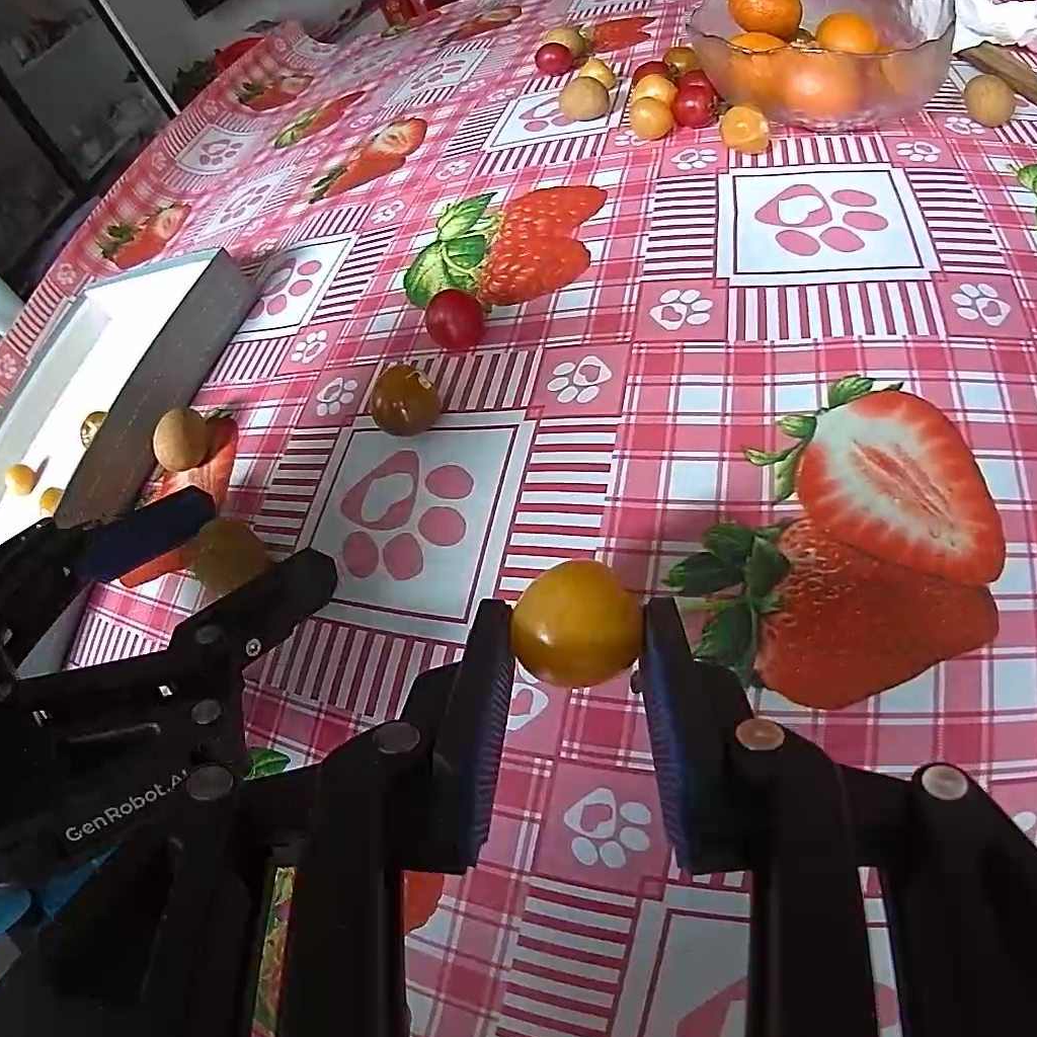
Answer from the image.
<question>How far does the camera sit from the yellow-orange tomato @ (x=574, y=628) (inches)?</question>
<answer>4.2 inches.</answer>
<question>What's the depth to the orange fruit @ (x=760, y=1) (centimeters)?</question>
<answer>22.6 centimeters.</answer>
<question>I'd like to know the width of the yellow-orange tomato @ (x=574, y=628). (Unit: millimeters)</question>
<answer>23 millimeters.</answer>
